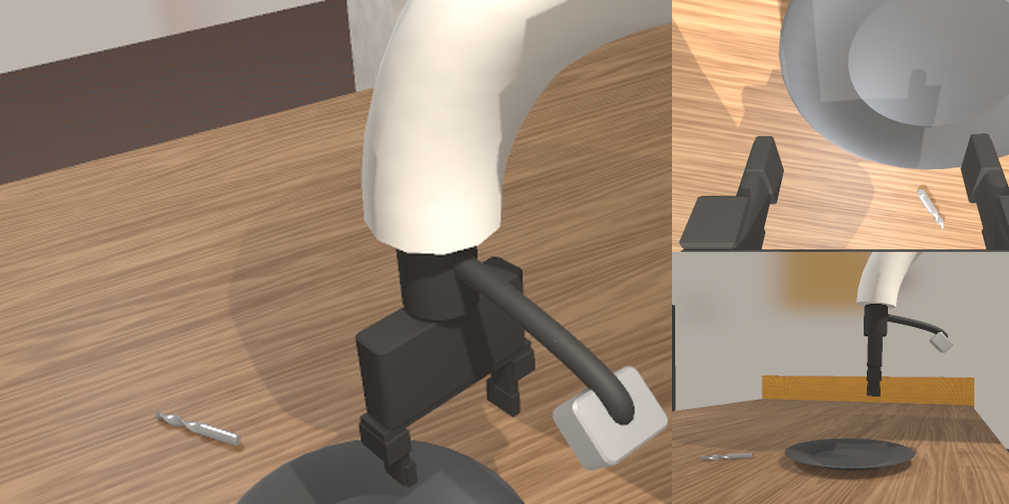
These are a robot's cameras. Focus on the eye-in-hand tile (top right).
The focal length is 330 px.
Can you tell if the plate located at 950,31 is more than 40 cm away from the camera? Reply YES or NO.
NO
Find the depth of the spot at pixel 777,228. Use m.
0.505 m
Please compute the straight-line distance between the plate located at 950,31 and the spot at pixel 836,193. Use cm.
25.8 cm
